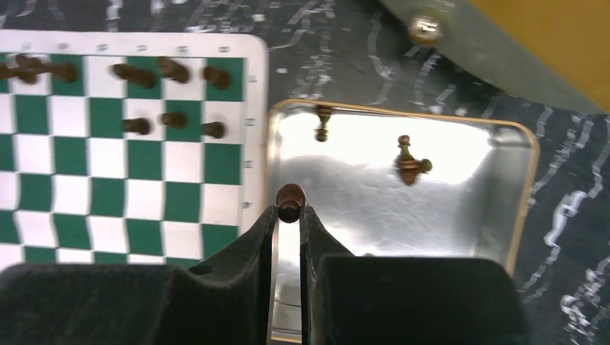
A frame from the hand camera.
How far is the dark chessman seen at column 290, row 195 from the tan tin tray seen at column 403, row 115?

13.9 cm

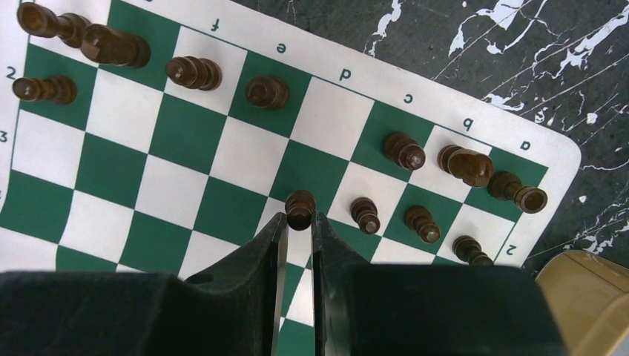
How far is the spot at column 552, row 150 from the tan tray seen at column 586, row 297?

8.3 cm

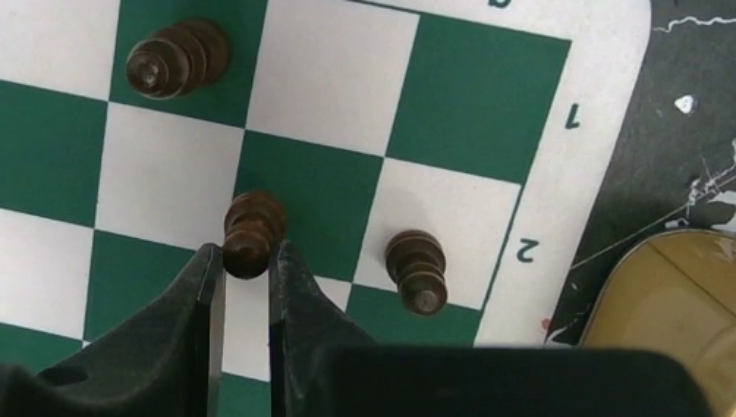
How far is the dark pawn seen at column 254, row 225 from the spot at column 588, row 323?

9.8 cm

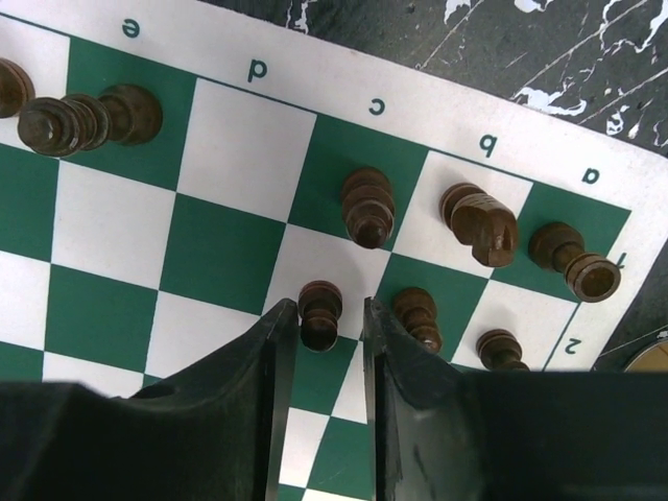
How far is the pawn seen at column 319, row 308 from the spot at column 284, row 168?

4.7 cm

